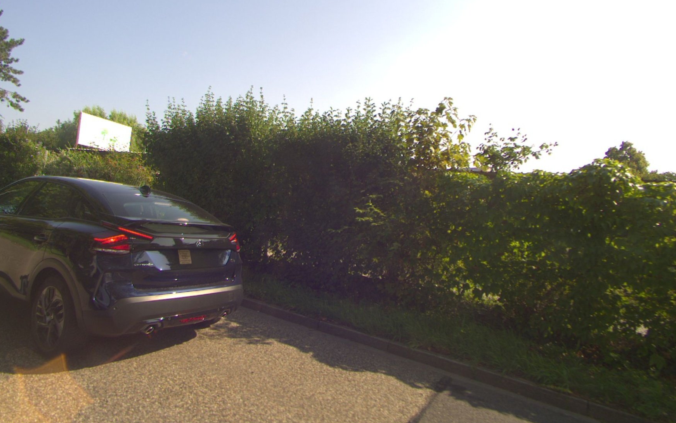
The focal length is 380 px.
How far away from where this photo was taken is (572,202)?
4575 mm

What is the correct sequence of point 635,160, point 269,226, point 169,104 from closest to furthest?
point 269,226 → point 169,104 → point 635,160

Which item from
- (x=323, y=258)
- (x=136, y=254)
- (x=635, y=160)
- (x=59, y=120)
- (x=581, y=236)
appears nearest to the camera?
(x=136, y=254)

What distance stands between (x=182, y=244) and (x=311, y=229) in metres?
3.46

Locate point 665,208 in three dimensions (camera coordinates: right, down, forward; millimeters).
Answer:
(3539, -33, 4157)

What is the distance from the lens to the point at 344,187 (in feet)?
20.1

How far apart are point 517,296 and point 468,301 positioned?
75cm

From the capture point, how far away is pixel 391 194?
6.22m

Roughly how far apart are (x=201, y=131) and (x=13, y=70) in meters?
46.0

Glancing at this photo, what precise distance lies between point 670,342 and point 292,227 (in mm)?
5290

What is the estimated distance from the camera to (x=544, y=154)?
4846 mm

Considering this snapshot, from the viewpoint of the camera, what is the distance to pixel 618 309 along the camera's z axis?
4.50m

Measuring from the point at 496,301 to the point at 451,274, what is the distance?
106 centimetres

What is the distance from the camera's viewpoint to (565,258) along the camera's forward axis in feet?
15.4

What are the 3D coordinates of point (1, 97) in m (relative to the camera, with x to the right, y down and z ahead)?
(-35.47, -11.50, 40.24)

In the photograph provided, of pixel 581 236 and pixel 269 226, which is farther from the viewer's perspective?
pixel 269 226

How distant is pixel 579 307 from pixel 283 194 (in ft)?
15.9

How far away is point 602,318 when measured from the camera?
14.6 ft

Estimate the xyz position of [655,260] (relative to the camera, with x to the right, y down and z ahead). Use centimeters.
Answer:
(346, 51, 419)

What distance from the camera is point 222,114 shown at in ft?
23.5

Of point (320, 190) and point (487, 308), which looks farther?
point (320, 190)

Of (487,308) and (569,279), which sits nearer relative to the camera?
(569,279)

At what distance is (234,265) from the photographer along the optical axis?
12.2 ft
